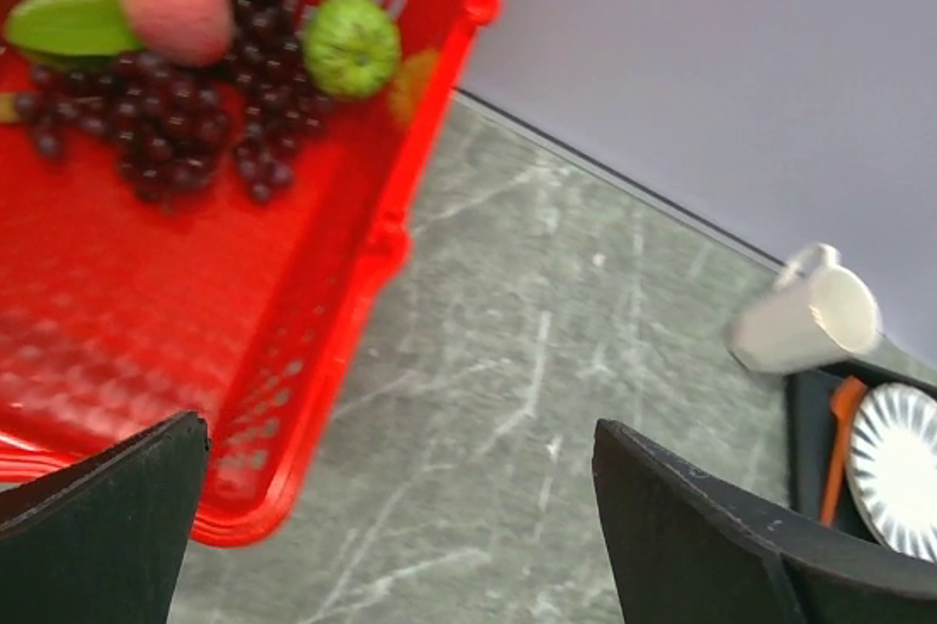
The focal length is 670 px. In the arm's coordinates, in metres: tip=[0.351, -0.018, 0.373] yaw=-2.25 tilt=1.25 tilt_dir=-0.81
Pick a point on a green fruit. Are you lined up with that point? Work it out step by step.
Green fruit: pixel (351, 38)
Going straight down, the gripper lands at: (294, 495)
Offset right in the picture ≈ 0.036 m
Offset up in the picture ≈ 0.341 m
Picture right, in the arm's axes = (cos(yaw), sin(yaw)) = (cos(-2.25), sin(-2.25)) = (-0.628, -0.778)
Picture up, in the arm's axes = (-sin(yaw), cos(yaw)) = (0.778, -0.628)
Move = offset right × picture right + offset up × picture up = 0.036 × (-0.628, -0.778) + 0.341 × (0.778, -0.628) = (0.243, -0.242) m
Target = tip + move = (0.351, -0.018) + (0.243, -0.242) = (0.594, -0.260) m
Distance to move = √(0.243² + (-0.242)²) = 0.343 m
Lined up (within 0.02 m)? 0.343 ≥ 0.02, so no
